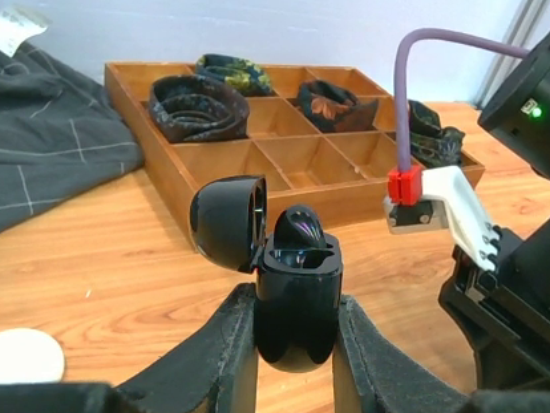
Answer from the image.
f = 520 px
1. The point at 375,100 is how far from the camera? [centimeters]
57 centimeters
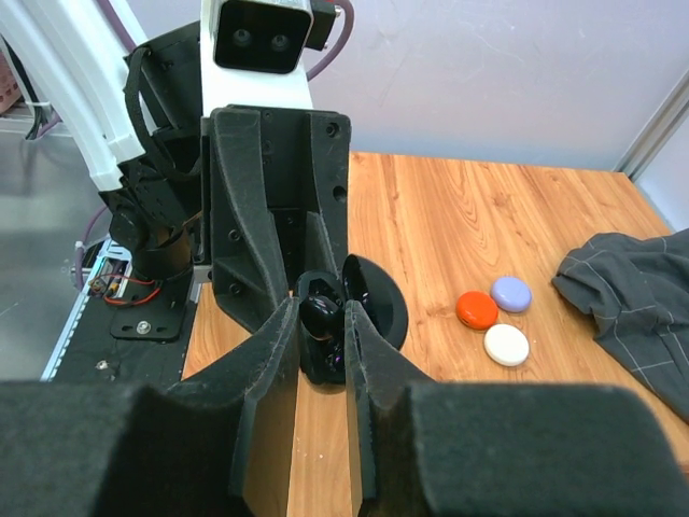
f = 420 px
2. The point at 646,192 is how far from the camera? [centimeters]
75 centimeters
